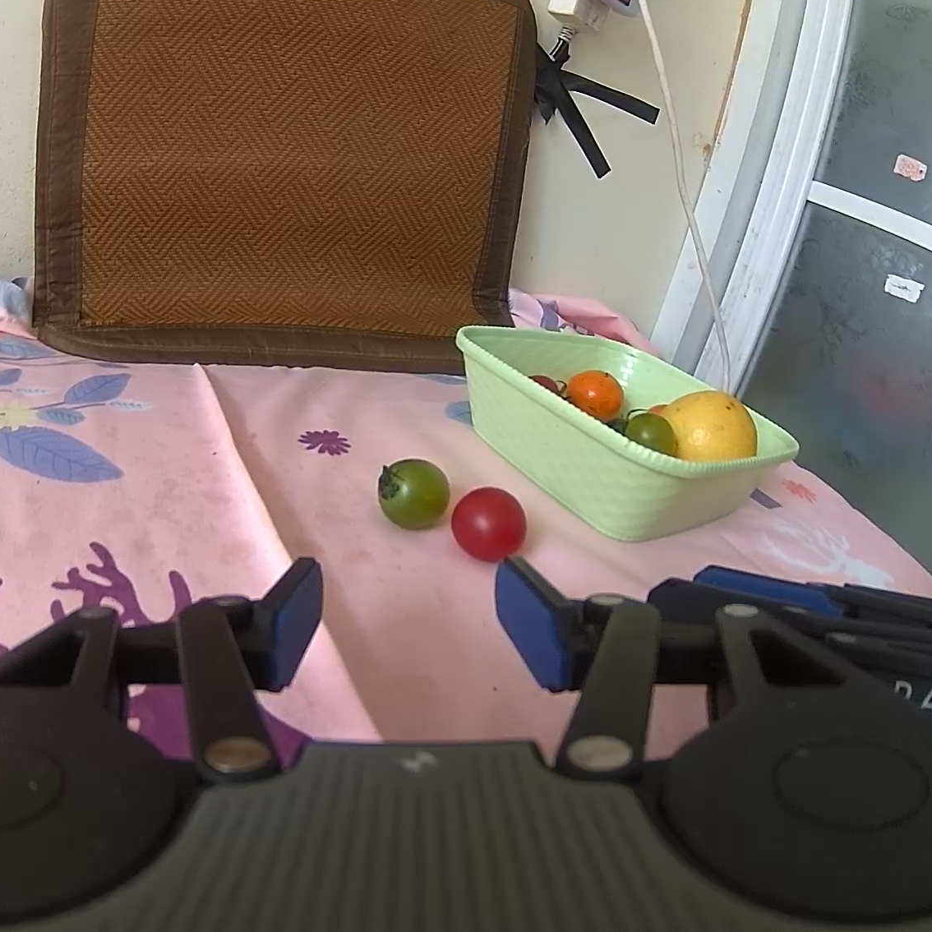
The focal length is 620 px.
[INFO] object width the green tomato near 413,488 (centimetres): 2.9
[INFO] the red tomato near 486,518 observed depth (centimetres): 23.3
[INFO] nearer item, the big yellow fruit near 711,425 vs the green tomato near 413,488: green tomato
